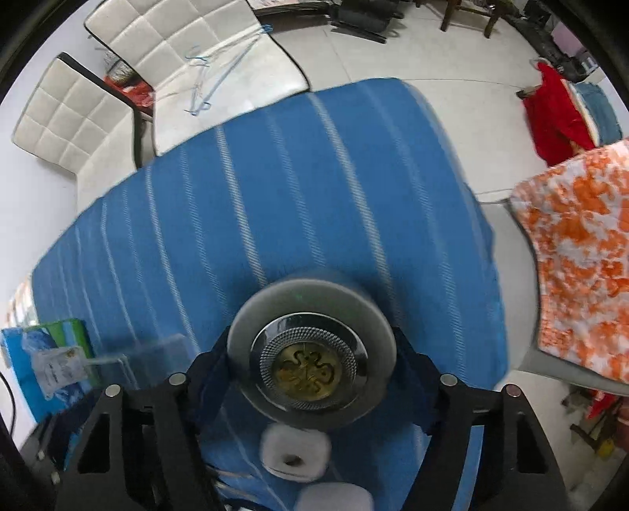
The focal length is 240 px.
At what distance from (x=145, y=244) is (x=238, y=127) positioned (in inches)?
4.01

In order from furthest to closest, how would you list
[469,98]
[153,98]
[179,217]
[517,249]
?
[469,98] > [153,98] > [517,249] > [179,217]

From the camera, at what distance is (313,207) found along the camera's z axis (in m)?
0.124

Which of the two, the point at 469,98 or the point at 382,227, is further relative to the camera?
the point at 469,98

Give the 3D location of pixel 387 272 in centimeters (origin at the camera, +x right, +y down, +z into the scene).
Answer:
(3.8, 0.3, 12.1)

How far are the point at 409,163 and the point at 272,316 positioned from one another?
10.5 cm

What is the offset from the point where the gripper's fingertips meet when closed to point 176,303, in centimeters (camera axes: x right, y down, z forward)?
(-8.9, -1.3, 1.0)

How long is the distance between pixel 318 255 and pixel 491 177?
2.995ft

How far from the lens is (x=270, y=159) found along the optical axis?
12.7 cm

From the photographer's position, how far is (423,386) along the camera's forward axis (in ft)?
0.224

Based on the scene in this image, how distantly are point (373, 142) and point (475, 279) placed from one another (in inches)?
3.74

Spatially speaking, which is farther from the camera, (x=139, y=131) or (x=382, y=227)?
(x=139, y=131)

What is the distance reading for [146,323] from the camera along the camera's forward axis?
0.144 meters

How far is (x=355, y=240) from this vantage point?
122 mm

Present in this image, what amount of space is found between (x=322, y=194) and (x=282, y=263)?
4.2 cm

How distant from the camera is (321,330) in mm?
81

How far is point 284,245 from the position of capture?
127 mm

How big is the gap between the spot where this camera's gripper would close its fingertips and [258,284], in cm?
4.0

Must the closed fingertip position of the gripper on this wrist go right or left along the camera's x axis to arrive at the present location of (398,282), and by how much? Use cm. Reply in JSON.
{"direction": "right", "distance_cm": 4.4}

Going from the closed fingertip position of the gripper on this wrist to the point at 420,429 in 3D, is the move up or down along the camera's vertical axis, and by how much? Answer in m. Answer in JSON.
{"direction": "down", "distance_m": 0.069}

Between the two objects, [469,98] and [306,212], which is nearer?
[306,212]

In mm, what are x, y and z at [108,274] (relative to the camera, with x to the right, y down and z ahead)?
(-171, 6, 150)

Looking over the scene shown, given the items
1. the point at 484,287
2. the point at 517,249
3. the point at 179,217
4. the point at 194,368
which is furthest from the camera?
the point at 517,249

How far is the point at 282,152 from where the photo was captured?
0.126 m

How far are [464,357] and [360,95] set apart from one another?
168 mm

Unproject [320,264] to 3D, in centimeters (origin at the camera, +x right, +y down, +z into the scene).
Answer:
(0.4, -0.1, 12.5)

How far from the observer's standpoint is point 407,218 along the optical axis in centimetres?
11.8
